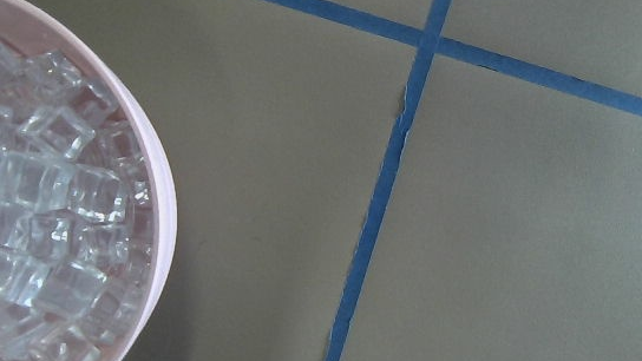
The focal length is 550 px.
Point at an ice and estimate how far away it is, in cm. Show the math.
Pixel: (53, 130)
Edge pixels: (34, 112), (80, 151)
Apparent size = sqrt((80 - 34)**2 + (151 - 112)**2) = 60 px
Physical size ~ 3.0 cm
Depth = focal length * physical size / apparent size = 550 * 3.0 / 60 = 27.5 cm
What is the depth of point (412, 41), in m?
0.315
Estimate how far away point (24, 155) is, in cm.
25.9
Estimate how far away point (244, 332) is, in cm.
32.3
